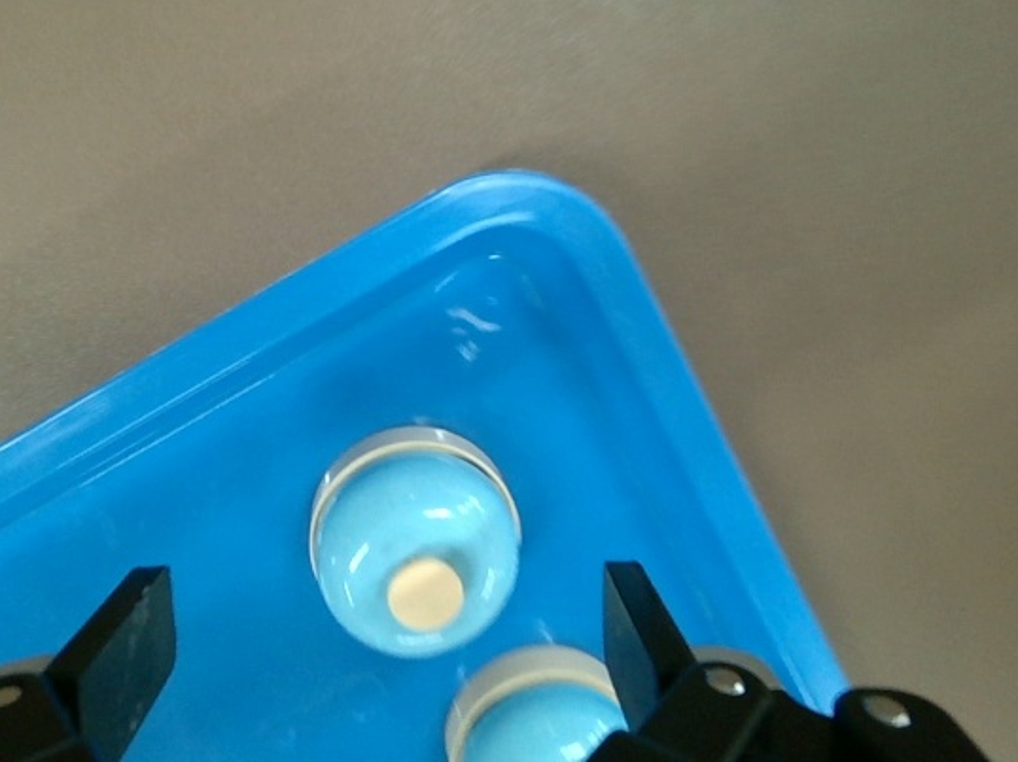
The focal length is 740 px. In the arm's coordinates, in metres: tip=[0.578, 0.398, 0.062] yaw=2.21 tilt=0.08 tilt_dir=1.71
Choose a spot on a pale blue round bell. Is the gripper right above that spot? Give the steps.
Pale blue round bell: pixel (415, 541)
Where the gripper would land: (386, 519)
Offset right in the picture ≈ 0.007 m
Offset up in the picture ≈ -0.005 m
Picture right, in the arm's axes = (cos(yaw), sin(yaw)) = (cos(2.21), sin(2.21)) = (-0.597, 0.803)
Picture up, in the arm's axes = (-sin(yaw), cos(yaw)) = (-0.803, -0.597)
Move = offset right · picture right + offset up · picture up = 0.007 · (-0.597, 0.803) + (-0.005) · (-0.803, -0.597) = (0.000, 0.009) m
Goal = tip + move = (0.578, 0.398) + (0.000, 0.009) = (0.578, 0.407) m
Length of the move = √(0.000² + 0.009²) = 0.009 m
Lined up (within 0.02 m)? 0.009 < 0.02, so yes
